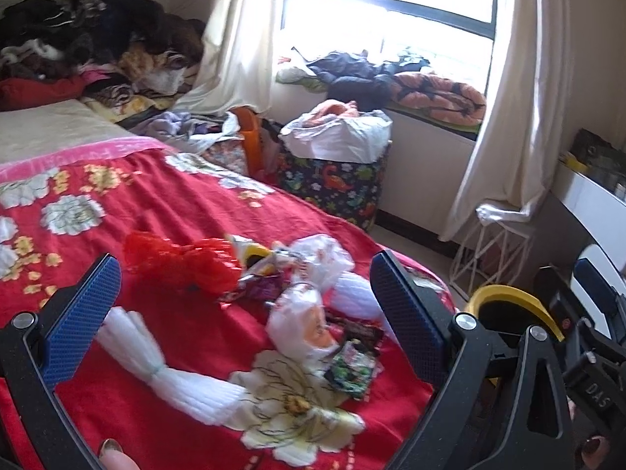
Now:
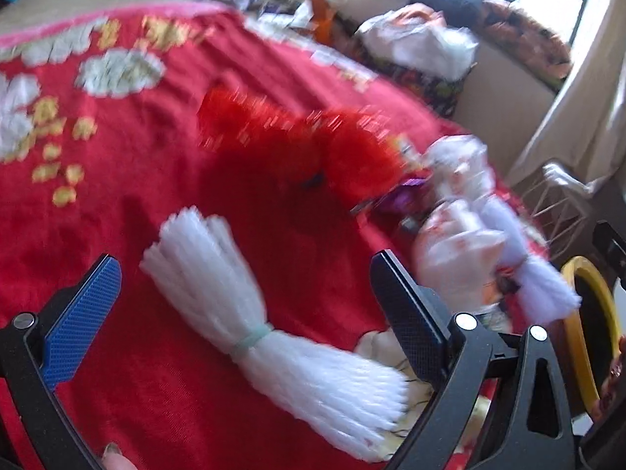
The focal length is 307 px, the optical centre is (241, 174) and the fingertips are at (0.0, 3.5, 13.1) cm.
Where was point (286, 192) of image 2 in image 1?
[183, 294]
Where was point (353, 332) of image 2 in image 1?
[224, 371]
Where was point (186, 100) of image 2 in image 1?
[119, 236]
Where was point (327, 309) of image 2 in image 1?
[206, 359]
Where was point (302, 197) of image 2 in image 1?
[190, 296]
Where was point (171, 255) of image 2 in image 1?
[110, 332]
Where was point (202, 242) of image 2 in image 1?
[123, 323]
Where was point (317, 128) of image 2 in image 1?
[187, 256]
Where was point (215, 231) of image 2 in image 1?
[132, 318]
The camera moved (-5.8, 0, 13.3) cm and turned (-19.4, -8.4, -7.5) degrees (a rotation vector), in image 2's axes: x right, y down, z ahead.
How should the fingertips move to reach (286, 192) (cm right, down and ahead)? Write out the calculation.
Match in image 1: (183, 294)
Lens distortion: too large to triangulate
Depth ≈ 20.6 cm
Right of the camera = (x − centre x) × depth / focal length = (286 − 241) × 20.6 / 307 = 3.0 cm
Down from the camera = (y − centre y) × depth / focal length = (192 − 174) × 20.6 / 307 = 1.2 cm
Offset = (right, down, depth) − fingertips = (3.0, 1.2, 20.6) − (0.0, 3.5, 13.1) = (3.0, -2.3, 7.5) cm
Between the fingers? no
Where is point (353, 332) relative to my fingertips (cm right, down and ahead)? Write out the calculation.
Match in image 1: (224, 371)
Lens distortion: too large to triangulate
Depth ≈ 14.8 cm
Right of the camera ≈ 6.3 cm
Down from the camera ≈ 8.9 cm
Offset = (right, down, depth) − fingertips = (6.3, 8.9, 14.8) − (0.0, 3.5, 13.1) = (6.3, 5.4, 1.7) cm
Between the fingers? no
